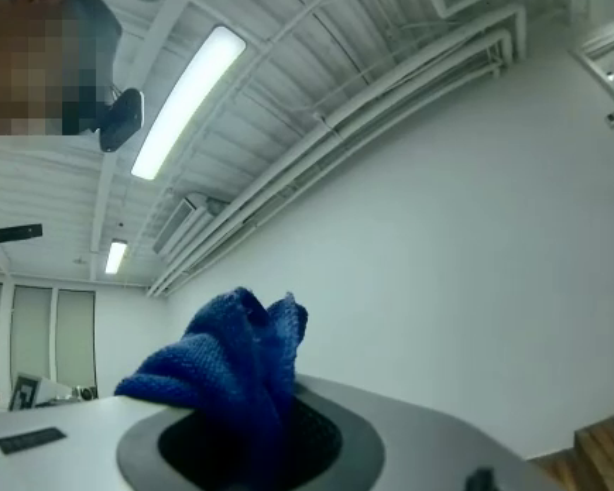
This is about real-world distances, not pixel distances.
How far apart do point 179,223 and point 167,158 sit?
0.79 metres

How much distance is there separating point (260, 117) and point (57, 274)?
4.54 meters

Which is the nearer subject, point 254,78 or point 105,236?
point 254,78

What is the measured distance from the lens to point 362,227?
5.744 ft

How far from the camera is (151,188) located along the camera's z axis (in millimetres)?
1835

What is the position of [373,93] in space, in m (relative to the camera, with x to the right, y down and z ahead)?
(0.470, -0.990, 1.290)

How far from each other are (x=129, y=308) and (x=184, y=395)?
15.850 feet

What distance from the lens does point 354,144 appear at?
5.569 feet

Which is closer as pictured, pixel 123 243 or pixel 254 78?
pixel 254 78

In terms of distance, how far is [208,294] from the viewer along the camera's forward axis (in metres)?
2.92

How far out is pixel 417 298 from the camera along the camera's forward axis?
1.42m

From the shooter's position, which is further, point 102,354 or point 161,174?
point 102,354

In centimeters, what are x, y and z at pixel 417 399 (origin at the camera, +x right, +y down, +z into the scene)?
(81.9, 102.9, 124.2)

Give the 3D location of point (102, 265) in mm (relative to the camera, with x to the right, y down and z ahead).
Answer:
(-3556, 284, 2668)

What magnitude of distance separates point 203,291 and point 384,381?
2723 millimetres

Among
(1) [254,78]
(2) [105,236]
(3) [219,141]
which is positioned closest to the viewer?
(1) [254,78]

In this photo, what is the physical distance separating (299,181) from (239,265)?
1.29 meters

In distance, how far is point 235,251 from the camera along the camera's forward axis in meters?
2.68

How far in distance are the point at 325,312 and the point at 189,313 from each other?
2648mm

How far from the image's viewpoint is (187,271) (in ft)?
10.64

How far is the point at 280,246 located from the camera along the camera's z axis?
7.321 feet

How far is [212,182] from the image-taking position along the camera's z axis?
2.10 m

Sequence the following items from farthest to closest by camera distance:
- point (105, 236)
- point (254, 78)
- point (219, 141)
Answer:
point (105, 236)
point (219, 141)
point (254, 78)
